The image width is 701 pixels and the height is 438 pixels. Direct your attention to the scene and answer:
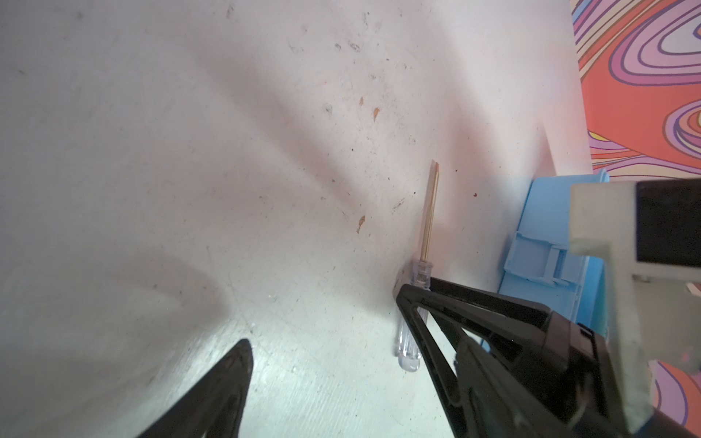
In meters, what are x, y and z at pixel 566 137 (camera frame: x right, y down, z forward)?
(0.382, -0.131, 0.438)

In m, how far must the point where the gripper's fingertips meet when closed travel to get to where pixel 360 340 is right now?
0.072

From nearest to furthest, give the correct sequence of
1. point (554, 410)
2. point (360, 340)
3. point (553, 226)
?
point (554, 410), point (360, 340), point (553, 226)

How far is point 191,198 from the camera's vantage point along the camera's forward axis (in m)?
0.096

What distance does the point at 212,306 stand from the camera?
0.342 ft

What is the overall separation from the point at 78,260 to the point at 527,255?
14.23 inches

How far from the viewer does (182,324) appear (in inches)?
3.86

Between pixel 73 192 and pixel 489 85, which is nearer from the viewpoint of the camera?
pixel 73 192

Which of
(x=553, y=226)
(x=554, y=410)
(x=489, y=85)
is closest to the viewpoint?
(x=554, y=410)

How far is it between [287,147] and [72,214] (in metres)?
0.077

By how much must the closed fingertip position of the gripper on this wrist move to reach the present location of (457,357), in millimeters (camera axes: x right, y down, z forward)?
(41, 1, 1)

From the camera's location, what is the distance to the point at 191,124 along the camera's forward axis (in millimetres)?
94

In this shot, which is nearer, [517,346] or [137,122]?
[137,122]

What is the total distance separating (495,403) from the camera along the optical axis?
71 mm

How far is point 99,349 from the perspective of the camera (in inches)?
3.29

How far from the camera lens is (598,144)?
0.616 m

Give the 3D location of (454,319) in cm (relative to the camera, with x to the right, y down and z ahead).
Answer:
(5.8, 5.6, 14.1)

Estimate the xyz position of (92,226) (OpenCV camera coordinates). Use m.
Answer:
(-0.085, 0.003, 0.080)

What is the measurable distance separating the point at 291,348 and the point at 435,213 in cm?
14.1

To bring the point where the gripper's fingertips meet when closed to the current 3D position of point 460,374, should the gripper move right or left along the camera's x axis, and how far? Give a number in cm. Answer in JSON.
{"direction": "right", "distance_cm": 4.1}

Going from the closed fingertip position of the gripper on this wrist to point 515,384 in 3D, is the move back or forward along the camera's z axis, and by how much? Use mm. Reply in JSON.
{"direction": "back", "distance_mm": 24}

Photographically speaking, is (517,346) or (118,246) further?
(517,346)

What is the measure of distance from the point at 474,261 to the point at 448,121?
13.6 cm

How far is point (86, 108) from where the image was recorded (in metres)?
0.077

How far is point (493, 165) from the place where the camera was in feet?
0.857

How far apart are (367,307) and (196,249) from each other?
107mm

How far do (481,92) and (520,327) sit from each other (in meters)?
0.199
